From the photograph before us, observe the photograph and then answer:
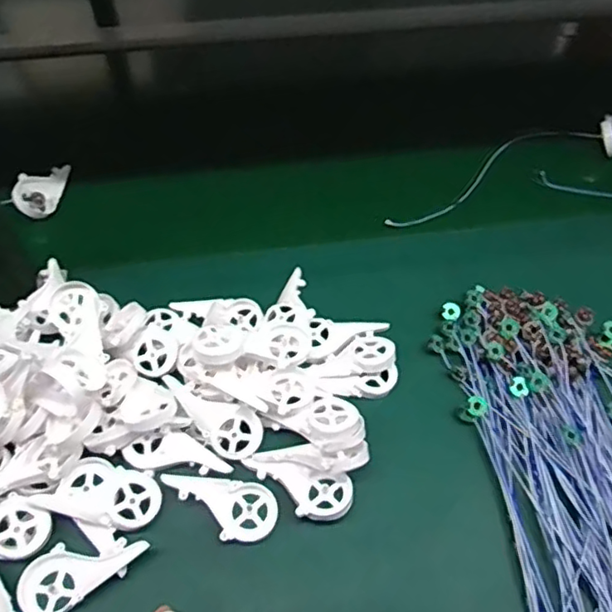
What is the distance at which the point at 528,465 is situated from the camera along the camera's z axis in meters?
0.51

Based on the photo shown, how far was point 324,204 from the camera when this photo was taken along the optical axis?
711 millimetres

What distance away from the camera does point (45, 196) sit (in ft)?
2.22

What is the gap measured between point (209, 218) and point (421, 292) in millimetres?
299

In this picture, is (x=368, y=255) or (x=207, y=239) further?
(x=207, y=239)

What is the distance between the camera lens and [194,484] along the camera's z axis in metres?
0.48

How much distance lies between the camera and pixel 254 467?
498 millimetres

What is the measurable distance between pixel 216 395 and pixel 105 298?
0.511ft

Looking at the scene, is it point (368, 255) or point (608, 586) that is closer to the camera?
point (608, 586)

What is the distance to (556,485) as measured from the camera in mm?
496

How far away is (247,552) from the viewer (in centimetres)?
46.1

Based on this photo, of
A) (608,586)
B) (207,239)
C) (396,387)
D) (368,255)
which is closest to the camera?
(608,586)

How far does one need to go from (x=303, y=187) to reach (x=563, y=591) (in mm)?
494

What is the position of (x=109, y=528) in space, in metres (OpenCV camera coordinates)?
(-0.151, 0.171, 0.463)

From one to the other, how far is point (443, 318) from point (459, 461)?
14.2 centimetres

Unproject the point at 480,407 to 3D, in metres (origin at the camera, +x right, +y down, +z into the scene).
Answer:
(0.153, 0.089, 0.526)

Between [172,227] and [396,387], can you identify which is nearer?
[396,387]

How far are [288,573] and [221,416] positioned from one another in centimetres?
13.2

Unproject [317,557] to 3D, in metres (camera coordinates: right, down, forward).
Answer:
(0.009, 0.195, 0.465)

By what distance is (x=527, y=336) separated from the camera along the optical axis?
1.849 ft

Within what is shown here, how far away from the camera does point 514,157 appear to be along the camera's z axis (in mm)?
749

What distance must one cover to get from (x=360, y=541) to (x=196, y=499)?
133 millimetres

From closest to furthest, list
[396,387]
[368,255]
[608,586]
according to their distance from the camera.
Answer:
[608,586] → [396,387] → [368,255]
